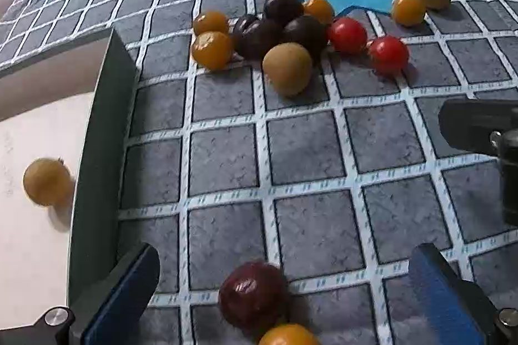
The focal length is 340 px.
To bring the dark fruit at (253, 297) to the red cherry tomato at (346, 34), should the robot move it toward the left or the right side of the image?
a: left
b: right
b: right
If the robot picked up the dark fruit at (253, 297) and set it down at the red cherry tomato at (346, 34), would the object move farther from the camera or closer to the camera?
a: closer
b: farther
b: farther
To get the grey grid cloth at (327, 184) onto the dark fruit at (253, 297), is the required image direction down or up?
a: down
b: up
a: down
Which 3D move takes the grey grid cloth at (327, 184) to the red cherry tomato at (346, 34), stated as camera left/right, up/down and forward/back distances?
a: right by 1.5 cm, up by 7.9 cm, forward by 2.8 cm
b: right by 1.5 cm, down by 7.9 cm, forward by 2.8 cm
a: right by 1.5 cm, up by 7.9 cm, forward by 2.8 cm
